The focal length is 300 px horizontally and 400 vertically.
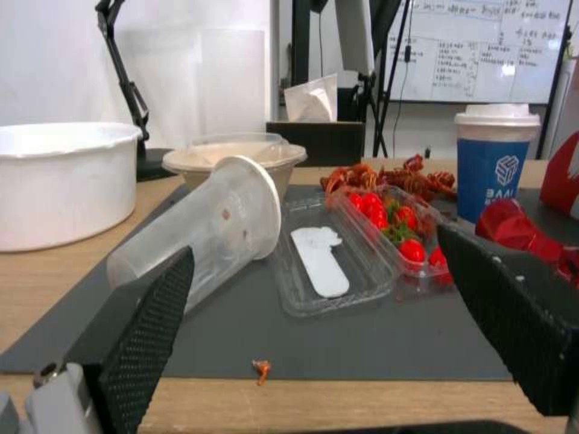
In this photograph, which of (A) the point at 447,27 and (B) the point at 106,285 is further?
(A) the point at 447,27

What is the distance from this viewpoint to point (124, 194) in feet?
1.328

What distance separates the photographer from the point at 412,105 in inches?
105.96

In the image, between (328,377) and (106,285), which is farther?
(106,285)

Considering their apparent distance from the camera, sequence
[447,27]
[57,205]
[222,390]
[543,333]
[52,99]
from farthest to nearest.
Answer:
[447,27], [52,99], [57,205], [222,390], [543,333]

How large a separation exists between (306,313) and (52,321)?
0.694ft

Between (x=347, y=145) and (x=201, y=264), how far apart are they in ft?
1.723

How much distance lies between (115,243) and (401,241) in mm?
340

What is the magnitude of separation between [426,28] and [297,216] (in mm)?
2472

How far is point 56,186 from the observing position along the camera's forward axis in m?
0.325

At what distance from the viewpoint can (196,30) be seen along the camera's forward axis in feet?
2.329

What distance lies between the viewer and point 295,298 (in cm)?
26.5

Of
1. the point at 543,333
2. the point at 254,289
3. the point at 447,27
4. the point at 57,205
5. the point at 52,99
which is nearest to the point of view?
the point at 543,333

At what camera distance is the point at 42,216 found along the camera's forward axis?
0.328 meters

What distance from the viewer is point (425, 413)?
0.176 meters

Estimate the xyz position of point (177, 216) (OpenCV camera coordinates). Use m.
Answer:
(-0.093, -0.002, 0.244)

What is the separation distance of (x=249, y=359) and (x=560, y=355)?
17.5 cm

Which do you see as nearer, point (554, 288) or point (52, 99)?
point (554, 288)

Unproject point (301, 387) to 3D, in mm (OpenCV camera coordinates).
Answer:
(8, 82, 191)

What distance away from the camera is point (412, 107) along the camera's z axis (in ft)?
8.843

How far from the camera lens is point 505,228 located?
289 mm

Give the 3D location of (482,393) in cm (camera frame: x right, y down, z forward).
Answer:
(12.5, 8.4, 18.8)

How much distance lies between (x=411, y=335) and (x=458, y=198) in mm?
234
